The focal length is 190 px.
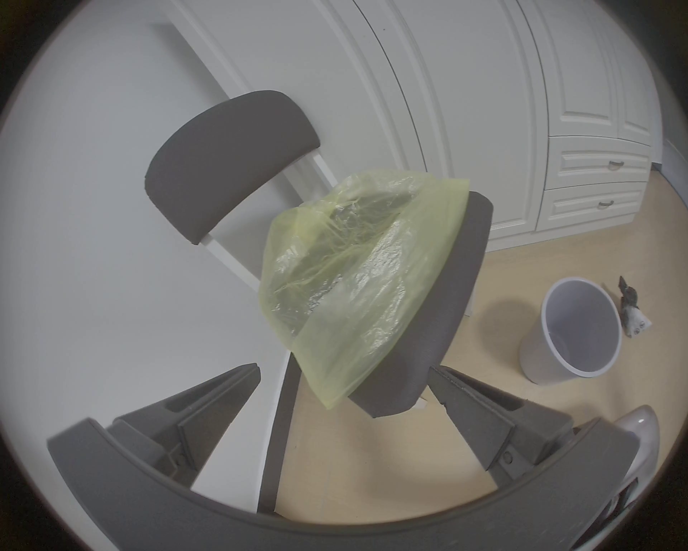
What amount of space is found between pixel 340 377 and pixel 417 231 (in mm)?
183

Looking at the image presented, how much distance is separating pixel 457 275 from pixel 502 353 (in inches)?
18.55

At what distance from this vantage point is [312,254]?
279 millimetres

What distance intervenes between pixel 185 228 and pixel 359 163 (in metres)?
0.45

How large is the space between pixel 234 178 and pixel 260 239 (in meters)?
0.38

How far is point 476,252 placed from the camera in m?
0.21

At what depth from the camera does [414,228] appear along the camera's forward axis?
0.695ft

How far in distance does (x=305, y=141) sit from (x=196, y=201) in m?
0.28

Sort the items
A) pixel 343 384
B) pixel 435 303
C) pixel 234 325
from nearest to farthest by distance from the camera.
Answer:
pixel 343 384, pixel 435 303, pixel 234 325

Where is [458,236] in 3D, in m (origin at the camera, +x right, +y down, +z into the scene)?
(0.160, -0.055, 0.231)

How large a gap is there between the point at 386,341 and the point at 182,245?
56.3 cm

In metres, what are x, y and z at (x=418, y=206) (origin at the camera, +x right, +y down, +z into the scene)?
(0.101, -0.094, 0.232)

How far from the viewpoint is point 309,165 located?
48.6 cm

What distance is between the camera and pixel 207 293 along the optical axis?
461 mm

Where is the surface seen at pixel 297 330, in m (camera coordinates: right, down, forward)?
(-0.053, 0.062, 0.205)

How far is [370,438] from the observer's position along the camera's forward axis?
1.487ft

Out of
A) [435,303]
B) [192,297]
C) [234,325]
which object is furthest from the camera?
[234,325]

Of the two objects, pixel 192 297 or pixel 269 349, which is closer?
pixel 192 297

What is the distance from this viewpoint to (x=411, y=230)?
0.689ft

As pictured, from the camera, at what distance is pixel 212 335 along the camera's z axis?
449mm

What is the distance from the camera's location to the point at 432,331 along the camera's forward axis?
17.8 centimetres

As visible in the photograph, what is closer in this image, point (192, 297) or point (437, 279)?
point (437, 279)
